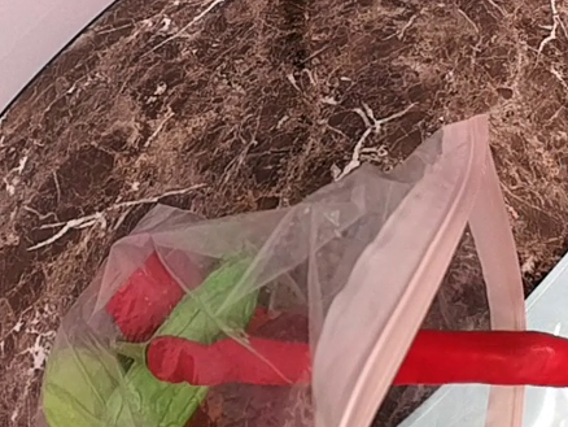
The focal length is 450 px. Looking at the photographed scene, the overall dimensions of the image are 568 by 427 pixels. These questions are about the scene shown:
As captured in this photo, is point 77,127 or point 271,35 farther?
point 271,35

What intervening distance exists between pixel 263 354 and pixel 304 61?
0.317 meters

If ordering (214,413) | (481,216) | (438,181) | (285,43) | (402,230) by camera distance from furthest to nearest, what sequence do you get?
1. (285,43)
2. (214,413)
3. (481,216)
4. (438,181)
5. (402,230)

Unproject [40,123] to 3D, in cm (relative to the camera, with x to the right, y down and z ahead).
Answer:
(-25.6, -9.5, 41.4)

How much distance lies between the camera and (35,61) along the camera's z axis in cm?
46.5

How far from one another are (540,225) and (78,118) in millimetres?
434

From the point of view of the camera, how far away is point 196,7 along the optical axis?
1.547ft

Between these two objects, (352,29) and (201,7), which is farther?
(201,7)

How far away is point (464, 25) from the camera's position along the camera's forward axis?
424 millimetres

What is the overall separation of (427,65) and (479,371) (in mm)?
332

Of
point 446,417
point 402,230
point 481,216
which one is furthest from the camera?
point 446,417

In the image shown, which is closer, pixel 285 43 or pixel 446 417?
pixel 446 417

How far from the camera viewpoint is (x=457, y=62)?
39.8 centimetres

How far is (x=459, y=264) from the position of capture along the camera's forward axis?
0.307 meters

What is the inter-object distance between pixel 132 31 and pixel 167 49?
0.066 metres

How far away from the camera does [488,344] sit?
146 millimetres

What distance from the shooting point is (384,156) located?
0.355m

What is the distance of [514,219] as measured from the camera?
317 millimetres

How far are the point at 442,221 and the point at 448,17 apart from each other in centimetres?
42.0

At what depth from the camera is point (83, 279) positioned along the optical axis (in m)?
0.330

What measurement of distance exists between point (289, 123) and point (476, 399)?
0.263m

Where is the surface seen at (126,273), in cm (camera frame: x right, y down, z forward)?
(-11.6, 4.2, 31.1)

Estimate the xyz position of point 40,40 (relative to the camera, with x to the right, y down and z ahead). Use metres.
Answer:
(-0.297, -0.208, 0.458)
